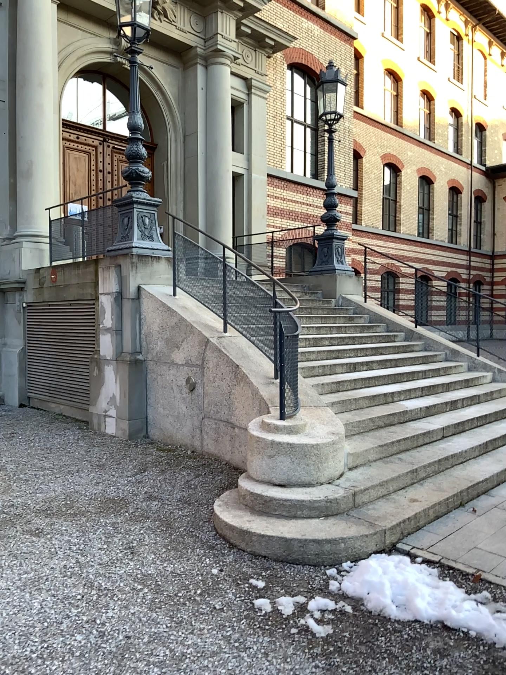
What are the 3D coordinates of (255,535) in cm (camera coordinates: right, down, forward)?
(2, 136, 370)

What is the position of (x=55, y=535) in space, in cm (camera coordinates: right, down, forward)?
(-136, 142, 385)

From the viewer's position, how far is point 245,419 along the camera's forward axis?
480cm

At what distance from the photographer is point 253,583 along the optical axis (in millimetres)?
3322

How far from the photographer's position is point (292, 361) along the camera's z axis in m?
4.75

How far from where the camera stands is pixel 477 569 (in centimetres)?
351

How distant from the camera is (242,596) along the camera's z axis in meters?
3.17

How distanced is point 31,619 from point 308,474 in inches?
82.9

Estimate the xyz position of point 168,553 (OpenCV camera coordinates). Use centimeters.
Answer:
(-55, 146, 365)

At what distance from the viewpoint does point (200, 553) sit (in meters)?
3.67

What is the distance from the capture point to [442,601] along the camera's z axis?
10.3 feet

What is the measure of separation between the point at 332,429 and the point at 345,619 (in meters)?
1.70

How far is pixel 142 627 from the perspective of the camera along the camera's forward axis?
2.83m

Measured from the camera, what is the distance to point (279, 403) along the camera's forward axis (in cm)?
466
